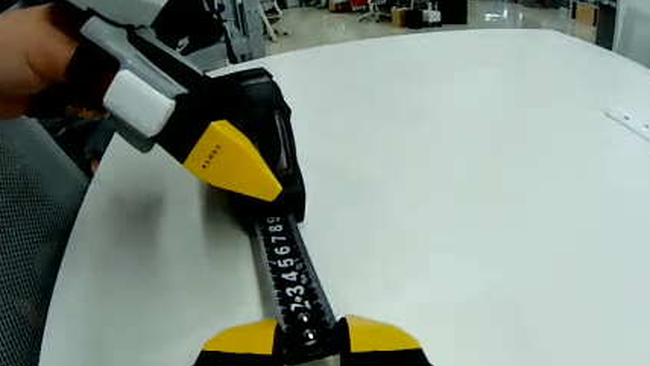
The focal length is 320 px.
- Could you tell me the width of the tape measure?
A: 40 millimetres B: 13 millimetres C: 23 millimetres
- C
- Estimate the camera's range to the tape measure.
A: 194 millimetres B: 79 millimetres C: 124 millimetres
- C
